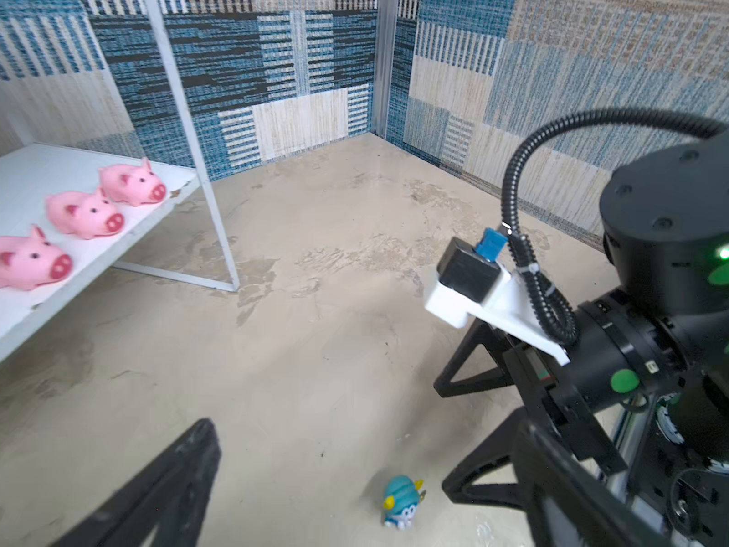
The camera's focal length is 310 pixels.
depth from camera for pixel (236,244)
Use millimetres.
491
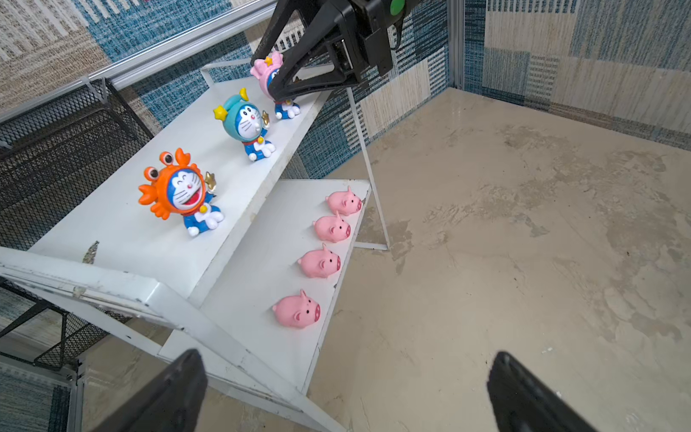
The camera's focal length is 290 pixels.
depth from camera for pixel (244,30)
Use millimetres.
526
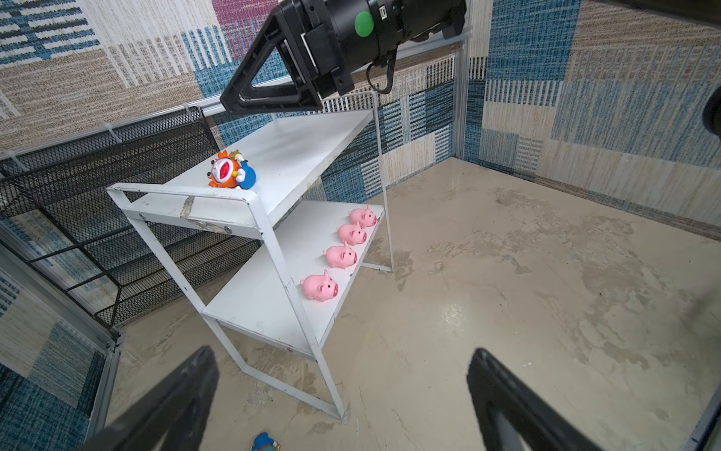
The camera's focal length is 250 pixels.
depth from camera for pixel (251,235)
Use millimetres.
198
